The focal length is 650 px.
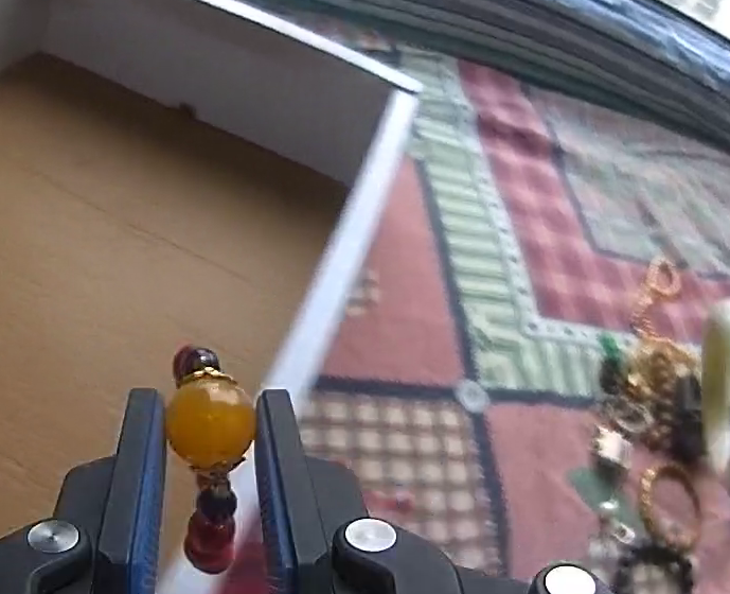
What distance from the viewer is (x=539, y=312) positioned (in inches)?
19.59

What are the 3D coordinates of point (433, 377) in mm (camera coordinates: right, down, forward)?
(45, 51, 419)

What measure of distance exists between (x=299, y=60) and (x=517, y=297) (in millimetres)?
239

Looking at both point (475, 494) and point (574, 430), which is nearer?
point (475, 494)

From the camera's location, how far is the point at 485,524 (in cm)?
36.4

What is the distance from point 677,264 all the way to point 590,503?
0.316m

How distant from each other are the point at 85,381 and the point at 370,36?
49.0 centimetres

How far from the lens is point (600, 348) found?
1.643 feet

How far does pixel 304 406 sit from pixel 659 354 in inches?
12.12

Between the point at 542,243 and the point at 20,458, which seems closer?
the point at 20,458

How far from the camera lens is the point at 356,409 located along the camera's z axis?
0.381m

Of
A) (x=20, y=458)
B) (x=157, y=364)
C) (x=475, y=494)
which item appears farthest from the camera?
(x=475, y=494)

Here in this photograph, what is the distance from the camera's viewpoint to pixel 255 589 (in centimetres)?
29.3

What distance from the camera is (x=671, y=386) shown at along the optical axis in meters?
0.478

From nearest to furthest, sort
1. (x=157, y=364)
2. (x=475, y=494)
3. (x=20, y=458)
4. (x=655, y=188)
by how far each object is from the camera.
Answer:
(x=20, y=458) → (x=157, y=364) → (x=475, y=494) → (x=655, y=188)

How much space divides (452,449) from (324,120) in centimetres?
24.0

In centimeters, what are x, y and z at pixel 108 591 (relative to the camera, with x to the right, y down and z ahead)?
(-3.0, 3.8, 7.2)

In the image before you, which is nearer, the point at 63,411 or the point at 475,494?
the point at 63,411

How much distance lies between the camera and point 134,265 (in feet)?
1.243

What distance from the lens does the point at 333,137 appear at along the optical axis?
46.3 cm

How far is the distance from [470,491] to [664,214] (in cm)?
44.9

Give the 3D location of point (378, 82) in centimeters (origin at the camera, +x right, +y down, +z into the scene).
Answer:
(1.3, -14.4, 42.8)

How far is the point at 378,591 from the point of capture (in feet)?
0.253
